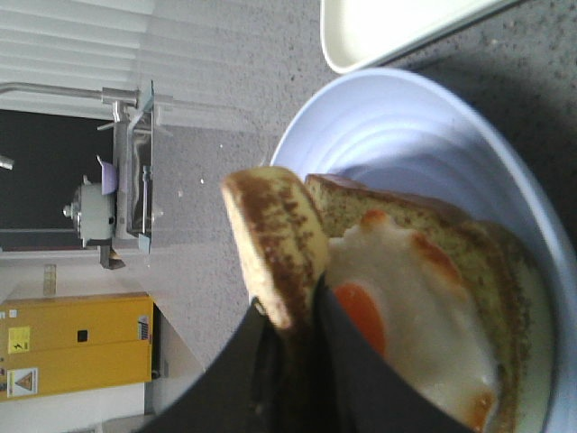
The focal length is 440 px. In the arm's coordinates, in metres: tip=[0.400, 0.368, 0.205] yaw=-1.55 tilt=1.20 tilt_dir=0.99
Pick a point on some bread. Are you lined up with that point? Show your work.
Bread: at (488, 254)
Going straight down, the gripper lands at: (442, 320)
Offset right in the picture ≈ 0.012 m
Offset up in the picture ≈ 0.019 m
Picture right, in the arm's axes = (cos(yaw), sin(yaw)) = (cos(-1.55), sin(-1.55)) = (0.021, -1.000)
Picture up, in the arm's axes = (-sin(yaw), cos(yaw)) = (1.000, 0.021)
Move = offset right · picture right + offset up · picture up = 0.012 · (0.021, -1.000) + 0.019 · (1.000, 0.021) = (0.019, -0.012) m
Goal = tip + move = (0.400, 0.368) + (0.019, -0.012) = (0.419, 0.356) m
Distance to move = √(0.019² + (-0.012)²) = 0.022 m
Lined up (within 0.02 m)? 0.022 ≥ 0.02, so no
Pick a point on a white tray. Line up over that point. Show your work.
White tray: at (363, 32)
Going straight down, the gripper lands at: (442, 320)
Offset right in the picture ≈ -0.062 m
Offset up in the picture ≈ 0.138 m
Picture right, in the arm's axes = (cos(yaw), sin(yaw)) = (cos(-1.55), sin(-1.55)) = (0.021, -1.000)
Picture up, in the arm's axes = (-sin(yaw), cos(yaw)) = (1.000, 0.021)
Move = offset right · picture right + offset up · picture up = -0.062 · (0.021, -1.000) + 0.138 · (1.000, 0.021) = (0.137, 0.065) m
Goal = tip + move = (0.400, 0.368) + (0.137, 0.065) = (0.537, 0.433) m
Distance to move = √(0.137² + 0.065²) = 0.152 m
Already lined up (within 0.02 m)? 0.152 ≥ 0.02, so no
